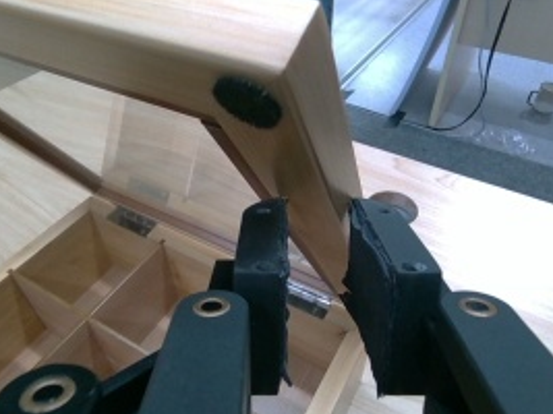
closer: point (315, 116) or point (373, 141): point (315, 116)
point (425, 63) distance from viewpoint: 170 cm
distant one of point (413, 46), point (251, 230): point (413, 46)
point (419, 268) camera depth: 7 cm
